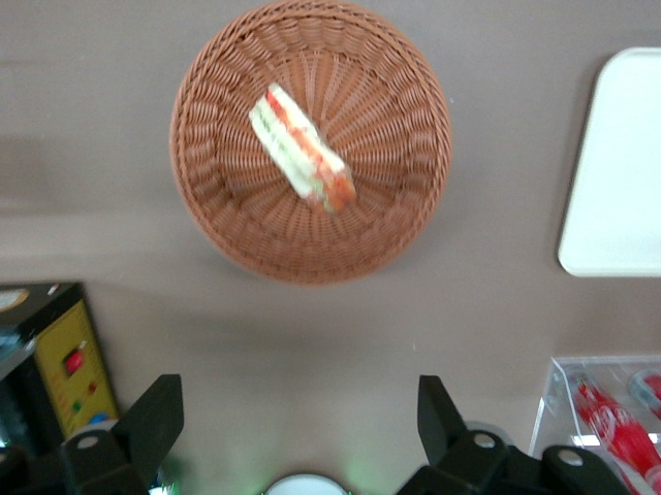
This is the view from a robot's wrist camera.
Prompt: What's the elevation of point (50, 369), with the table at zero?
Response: 10.3 cm

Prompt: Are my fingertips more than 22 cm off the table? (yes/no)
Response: Yes

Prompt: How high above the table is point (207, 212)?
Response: 4.9 cm

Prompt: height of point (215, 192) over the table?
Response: 2.3 cm

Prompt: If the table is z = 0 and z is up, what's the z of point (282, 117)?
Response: 6.1 cm

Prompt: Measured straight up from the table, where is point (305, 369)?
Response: 0.0 cm

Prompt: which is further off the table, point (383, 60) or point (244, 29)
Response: Point (244, 29)

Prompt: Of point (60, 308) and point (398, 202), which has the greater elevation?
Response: Point (60, 308)

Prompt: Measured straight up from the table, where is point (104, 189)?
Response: 0.0 cm

